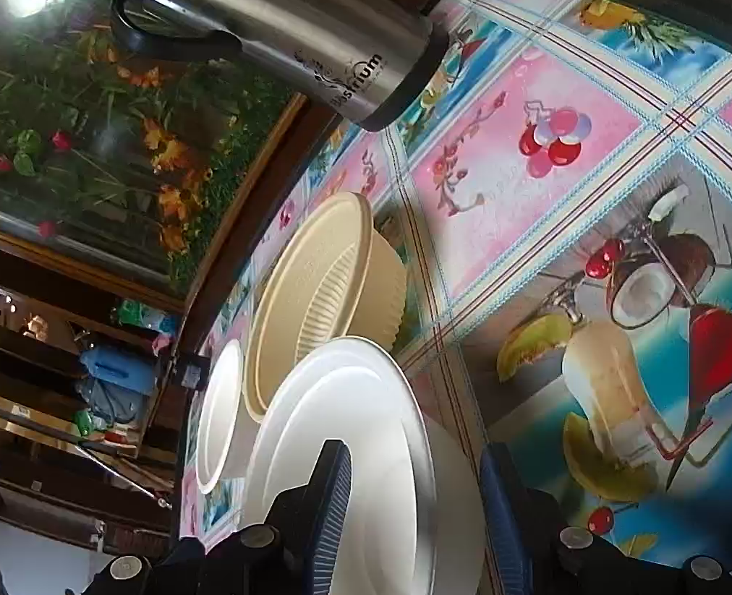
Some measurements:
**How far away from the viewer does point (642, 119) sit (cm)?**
15.1 cm, roughly.

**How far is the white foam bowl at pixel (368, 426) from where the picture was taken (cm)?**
Roughly 19.4 cm from the viewpoint.

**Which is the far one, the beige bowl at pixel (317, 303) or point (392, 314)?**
The beige bowl at pixel (317, 303), by depth.

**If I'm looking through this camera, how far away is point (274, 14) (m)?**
Its depth is about 0.304 m.

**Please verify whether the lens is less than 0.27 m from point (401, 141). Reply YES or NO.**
NO

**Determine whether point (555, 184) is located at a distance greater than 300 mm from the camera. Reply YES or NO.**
NO

